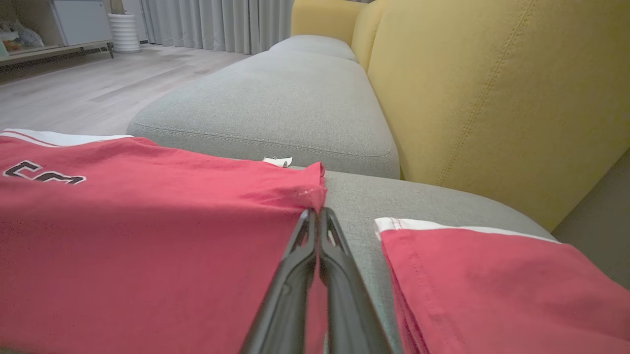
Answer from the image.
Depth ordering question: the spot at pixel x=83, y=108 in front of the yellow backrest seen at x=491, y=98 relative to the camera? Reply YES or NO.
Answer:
NO.
